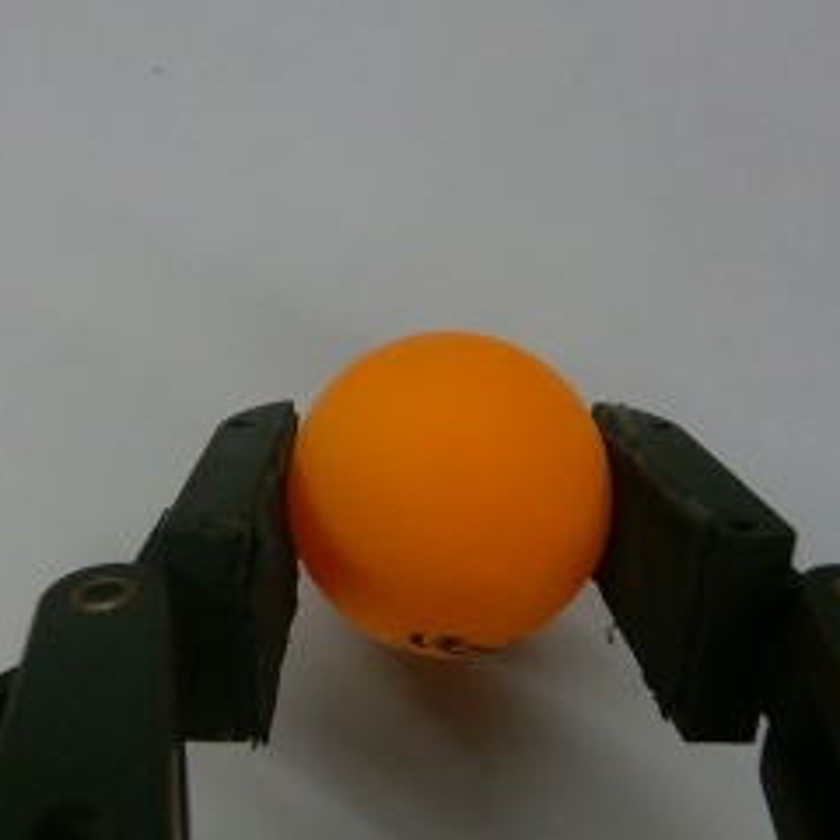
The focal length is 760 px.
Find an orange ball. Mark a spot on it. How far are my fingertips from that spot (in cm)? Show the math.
Where the fingertips would meet: at (440, 463), depth ≈ 11.2 cm
Orange ball: at (449, 488), depth ≈ 7.4 cm
Ahead = object depth − fingertip depth = 7.4 − 11.2 = -3.8 cm
Right of the fingertips ≈ -0.2 cm
Down from the fingertips ≈ 0.0 cm
Straight-line distance = √(ahead² + right² + down²) = √((-3.8)² + (-0.2)² + 0.0²) = 3.8 cm
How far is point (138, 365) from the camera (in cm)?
14.5
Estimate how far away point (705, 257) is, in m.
0.16
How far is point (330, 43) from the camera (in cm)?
19.1
